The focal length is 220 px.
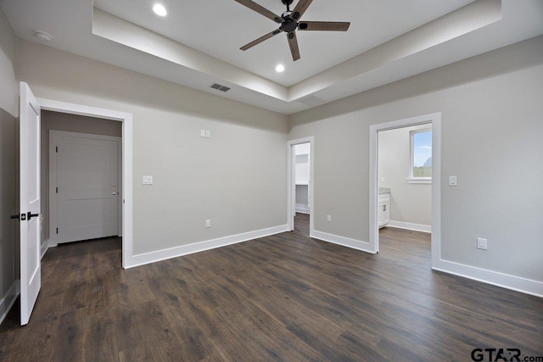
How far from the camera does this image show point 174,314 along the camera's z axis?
2.03m

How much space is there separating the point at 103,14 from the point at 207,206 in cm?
281

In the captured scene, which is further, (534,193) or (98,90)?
(98,90)

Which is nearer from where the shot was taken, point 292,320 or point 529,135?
point 292,320

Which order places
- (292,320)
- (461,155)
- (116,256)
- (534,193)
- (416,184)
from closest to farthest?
1. (292,320)
2. (534,193)
3. (461,155)
4. (116,256)
5. (416,184)

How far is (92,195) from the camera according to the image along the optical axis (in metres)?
4.44

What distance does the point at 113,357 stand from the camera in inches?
60.5

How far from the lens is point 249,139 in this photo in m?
4.51

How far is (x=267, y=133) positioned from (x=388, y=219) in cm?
380

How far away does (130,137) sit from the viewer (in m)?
3.11

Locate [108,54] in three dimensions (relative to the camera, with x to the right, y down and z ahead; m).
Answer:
(-2.05, -1.59, 2.75)

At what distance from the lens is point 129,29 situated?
2.57 meters

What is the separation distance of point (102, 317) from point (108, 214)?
333 cm

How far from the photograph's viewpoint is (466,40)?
7.93ft

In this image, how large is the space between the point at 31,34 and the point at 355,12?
11.6 feet

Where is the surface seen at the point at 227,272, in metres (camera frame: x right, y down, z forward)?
(-0.59, 1.23, 2.93)

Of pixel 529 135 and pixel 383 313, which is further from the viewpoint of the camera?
pixel 529 135

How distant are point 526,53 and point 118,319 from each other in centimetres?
497

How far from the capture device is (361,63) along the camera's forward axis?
126 inches

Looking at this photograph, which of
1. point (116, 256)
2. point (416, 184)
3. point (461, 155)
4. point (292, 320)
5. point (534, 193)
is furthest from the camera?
point (416, 184)

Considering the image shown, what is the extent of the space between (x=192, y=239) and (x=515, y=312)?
397cm

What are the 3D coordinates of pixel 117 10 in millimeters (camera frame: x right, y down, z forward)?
(-1684, -1865, 2395)

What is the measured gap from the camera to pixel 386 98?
3.54 meters
